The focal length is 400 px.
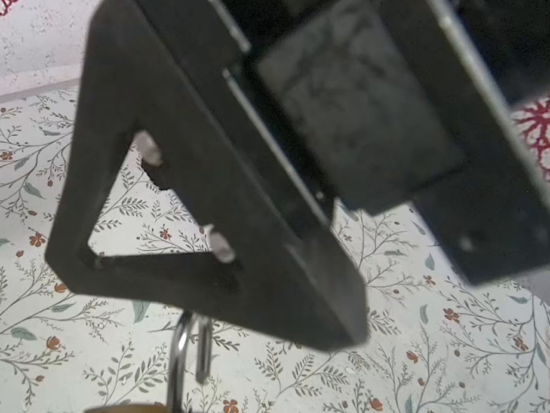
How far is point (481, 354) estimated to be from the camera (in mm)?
531

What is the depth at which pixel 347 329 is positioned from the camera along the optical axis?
0.08m

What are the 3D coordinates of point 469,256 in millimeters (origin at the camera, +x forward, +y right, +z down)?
(71, 26, 7)

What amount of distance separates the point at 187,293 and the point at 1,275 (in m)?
0.33

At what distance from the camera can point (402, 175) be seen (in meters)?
0.07

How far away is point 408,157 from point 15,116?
55.6 cm

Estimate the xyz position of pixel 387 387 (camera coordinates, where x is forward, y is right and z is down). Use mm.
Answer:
(441, 99, 163)

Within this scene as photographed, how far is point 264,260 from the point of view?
0.238 ft

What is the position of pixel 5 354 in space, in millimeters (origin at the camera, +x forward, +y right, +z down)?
(279, -216, 115)

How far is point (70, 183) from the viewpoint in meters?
0.08

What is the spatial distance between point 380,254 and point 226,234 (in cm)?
53.1

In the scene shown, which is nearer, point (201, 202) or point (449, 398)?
point (201, 202)

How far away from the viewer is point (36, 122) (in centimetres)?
47.9

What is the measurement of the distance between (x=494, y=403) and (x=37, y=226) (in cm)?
49.2

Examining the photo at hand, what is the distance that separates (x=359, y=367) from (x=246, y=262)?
15.79 inches

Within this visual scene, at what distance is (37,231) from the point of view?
370mm

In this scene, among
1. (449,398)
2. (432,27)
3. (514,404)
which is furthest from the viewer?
(514,404)

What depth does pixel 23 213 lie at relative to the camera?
37.5 centimetres

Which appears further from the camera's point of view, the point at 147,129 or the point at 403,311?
the point at 403,311

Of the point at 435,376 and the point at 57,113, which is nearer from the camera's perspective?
the point at 435,376

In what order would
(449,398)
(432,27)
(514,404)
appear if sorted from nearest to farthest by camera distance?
(432,27) → (449,398) → (514,404)

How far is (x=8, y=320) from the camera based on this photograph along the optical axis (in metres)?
0.30

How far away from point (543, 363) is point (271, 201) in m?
0.59
